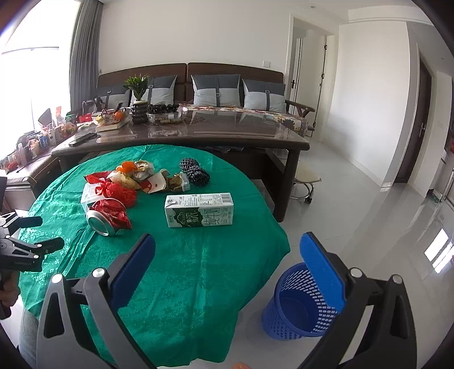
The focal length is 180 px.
Side to side, the width of the white-green milk carton located at (201, 209) is about 5.8 centimeters.
In camera coordinates, the blue basket located at (297, 312) has a depth of 51.3 centimeters.
Physically, the white-green milk carton located at (201, 209) is about 11.6 centimeters in length.
